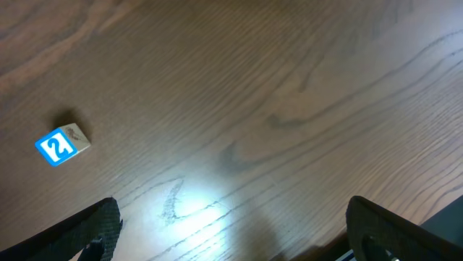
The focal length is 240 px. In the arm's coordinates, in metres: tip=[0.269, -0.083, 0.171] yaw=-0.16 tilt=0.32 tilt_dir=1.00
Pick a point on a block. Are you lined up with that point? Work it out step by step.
Block: pixel (65, 142)
Spot straight below the gripper: (209, 138)
Gap right in the image ≈ -0.142 m
Gap up in the image ≈ 0.003 m
Image right, in the arm's axes = (cos(yaw), sin(yaw)) = (cos(-0.16), sin(-0.16)) = (0.987, -0.159)
Image up, in the arm's axes = (-sin(yaw), cos(yaw)) = (0.159, 0.987)
Move = gap right × image right + gap up × image up = -0.142 × (0.987, -0.159) + 0.003 × (0.159, 0.987) = (-0.140, 0.026) m
Target = tip + move = (0.269, -0.083) + (-0.140, 0.026) = (0.129, -0.057) m
Length of the move = √((-0.140)² + 0.026²) = 0.142 m
Lined up (within 0.02 m)? 0.142 ≥ 0.02, so no
